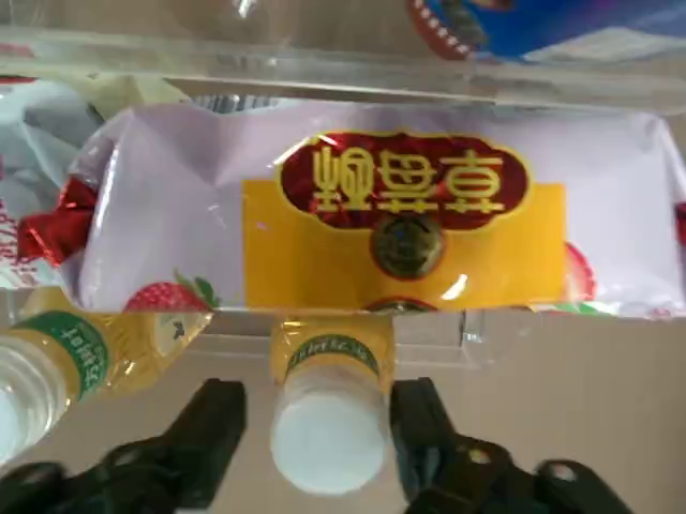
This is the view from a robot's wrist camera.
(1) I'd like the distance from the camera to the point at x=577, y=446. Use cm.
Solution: 32.1 cm.
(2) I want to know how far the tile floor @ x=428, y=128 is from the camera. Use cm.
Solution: Tile floor not found.
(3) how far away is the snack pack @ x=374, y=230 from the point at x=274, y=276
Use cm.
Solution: 2.7 cm.
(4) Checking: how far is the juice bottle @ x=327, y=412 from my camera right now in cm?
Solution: 12.0 cm.
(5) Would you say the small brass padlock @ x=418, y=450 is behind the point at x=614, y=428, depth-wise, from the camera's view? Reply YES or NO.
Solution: Can't see any small brass padlock.
